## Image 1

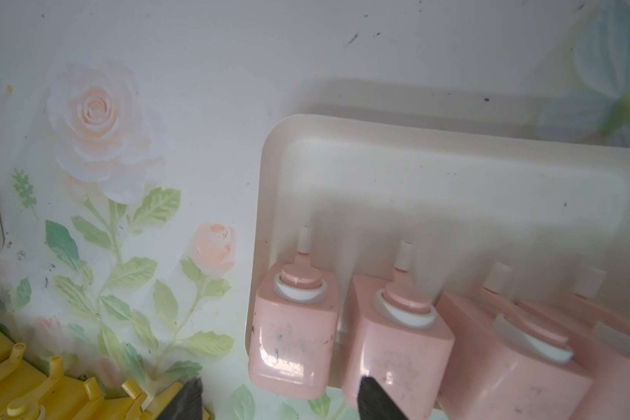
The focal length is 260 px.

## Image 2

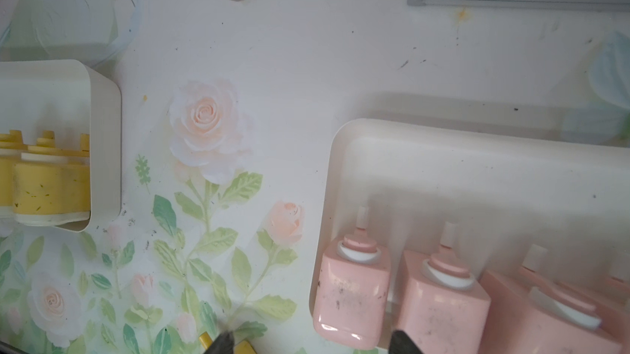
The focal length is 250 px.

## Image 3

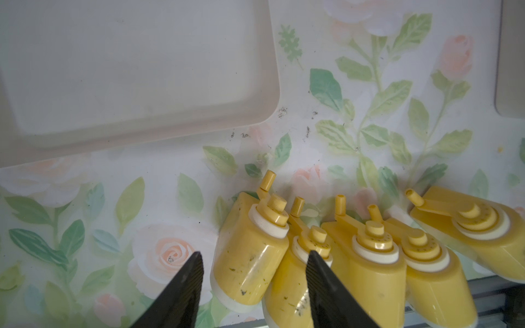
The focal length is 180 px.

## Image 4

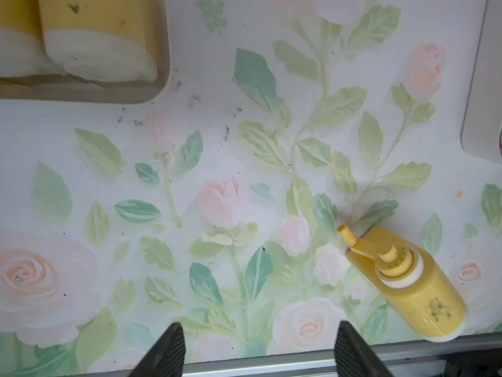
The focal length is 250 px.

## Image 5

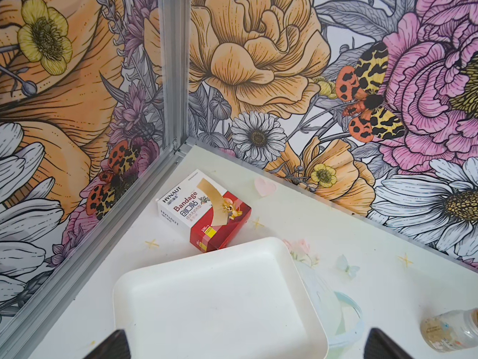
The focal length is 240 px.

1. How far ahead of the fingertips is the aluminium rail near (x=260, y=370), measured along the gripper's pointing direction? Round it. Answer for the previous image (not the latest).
0.10 m.
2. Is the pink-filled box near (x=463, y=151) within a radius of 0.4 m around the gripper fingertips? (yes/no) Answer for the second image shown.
Yes.
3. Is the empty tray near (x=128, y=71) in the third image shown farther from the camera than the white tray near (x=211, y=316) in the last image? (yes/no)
No.
